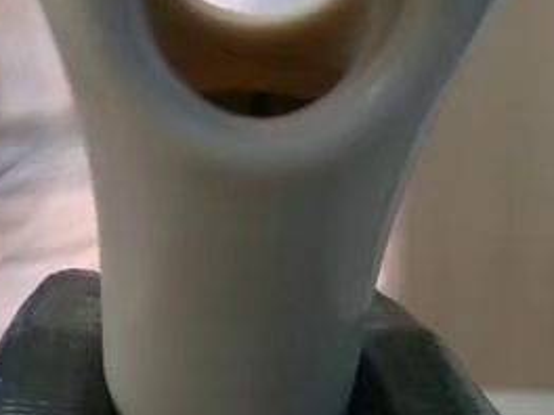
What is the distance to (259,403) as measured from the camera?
0.208 feet

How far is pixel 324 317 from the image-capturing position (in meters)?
0.062

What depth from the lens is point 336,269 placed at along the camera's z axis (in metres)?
0.060

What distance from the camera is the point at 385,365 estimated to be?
0.239 ft

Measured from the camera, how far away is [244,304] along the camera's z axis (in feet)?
0.193

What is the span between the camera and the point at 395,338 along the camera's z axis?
7.6cm

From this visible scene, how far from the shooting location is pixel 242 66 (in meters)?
0.064
